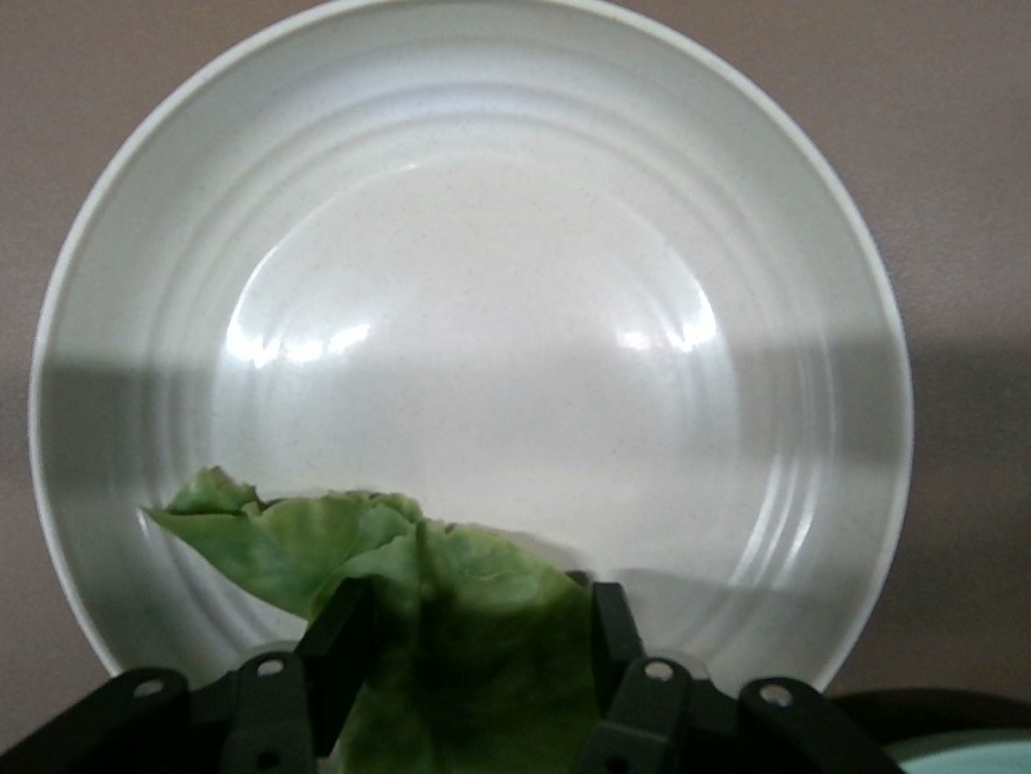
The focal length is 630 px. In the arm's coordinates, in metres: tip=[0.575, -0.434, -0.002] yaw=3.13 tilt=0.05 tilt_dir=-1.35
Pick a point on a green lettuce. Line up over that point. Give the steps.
Green lettuce: pixel (435, 599)
Where the gripper would land: (481, 630)
Gap right in the image ≈ -0.009 m
Gap up in the image ≈ 0.014 m
Image right, in the arm's axes = (cos(yaw), sin(yaw)) = (cos(3.13), sin(3.13)) = (-1.000, 0.012)
Image up, in the arm's axes = (-sin(yaw), cos(yaw)) = (-0.012, -1.000)
Move = gap right · image right + gap up · image up = -0.009 · (-1.000, 0.012) + 0.014 · (-0.012, -1.000) = (0.009, -0.014) m
Goal = tip + move = (0.575, -0.434) + (0.009, -0.014) = (0.584, -0.448) m
Length of the move = √(0.009² + (-0.014)²) = 0.017 m
Already lined up (within 0.02 m)? 0.017 < 0.02, so yes
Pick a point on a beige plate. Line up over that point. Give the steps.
Beige plate: pixel (485, 292)
Where the gripper would land: (481, 630)
Gap right in the image ≈ 0.003 m
Gap up in the image ≈ 0.088 m
Image right, in the arm's axes = (cos(yaw), sin(yaw)) = (cos(3.13), sin(3.13)) = (-1.000, 0.012)
Image up, in the arm's axes = (-sin(yaw), cos(yaw)) = (-0.012, -1.000)
Move = gap right · image right + gap up · image up = 0.003 · (-1.000, 0.012) + 0.088 · (-0.012, -1.000) = (-0.004, -0.088) m
Goal = tip + move = (0.575, -0.434) + (-0.004, -0.088) = (0.571, -0.522) m
Length of the move = √((-0.004)² + (-0.088)²) = 0.088 m
Already lined up (within 0.02 m)? 0.088 ≥ 0.02, so no
